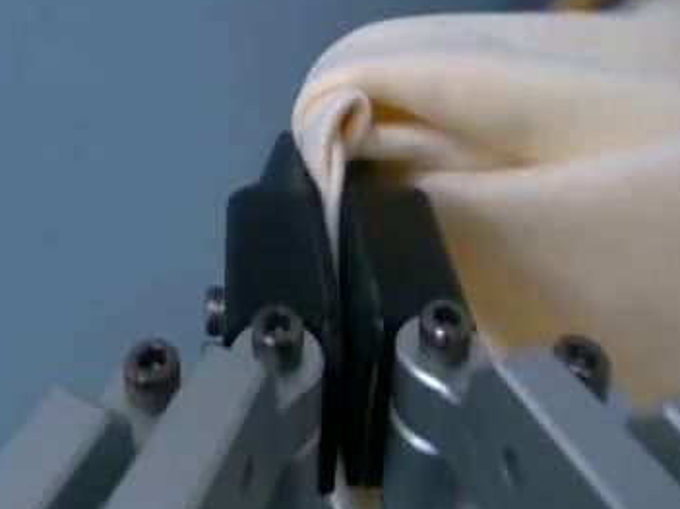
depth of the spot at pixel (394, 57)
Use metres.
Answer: 0.137 metres or so.
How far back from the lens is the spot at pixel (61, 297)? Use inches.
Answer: Maybe 12.9 inches.
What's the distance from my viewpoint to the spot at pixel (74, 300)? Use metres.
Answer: Its depth is about 0.334 metres.
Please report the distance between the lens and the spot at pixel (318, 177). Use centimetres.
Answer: Close to 12.8 centimetres.
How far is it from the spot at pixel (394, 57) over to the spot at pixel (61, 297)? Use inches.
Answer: The distance is about 10.1 inches.
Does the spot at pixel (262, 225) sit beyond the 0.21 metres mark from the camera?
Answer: no
